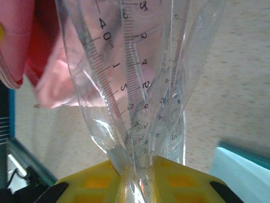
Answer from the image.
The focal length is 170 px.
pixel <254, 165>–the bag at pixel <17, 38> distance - 0.315 metres.
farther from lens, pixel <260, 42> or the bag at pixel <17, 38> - The bag at pixel <17, 38>.
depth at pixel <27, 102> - 0.525 metres.
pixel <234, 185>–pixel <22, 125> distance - 0.639 metres.
